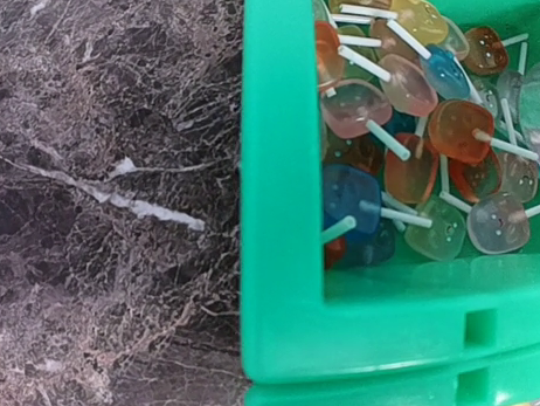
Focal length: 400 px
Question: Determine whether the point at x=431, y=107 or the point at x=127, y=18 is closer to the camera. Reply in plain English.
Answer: Between the point at x=431, y=107 and the point at x=127, y=18, the lens is nearest to the point at x=431, y=107.

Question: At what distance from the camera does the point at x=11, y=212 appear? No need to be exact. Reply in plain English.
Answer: Looking through the camera, the point at x=11, y=212 is about 156mm away.

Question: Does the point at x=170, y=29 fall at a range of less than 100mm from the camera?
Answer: No

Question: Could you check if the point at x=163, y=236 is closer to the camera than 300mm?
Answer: Yes

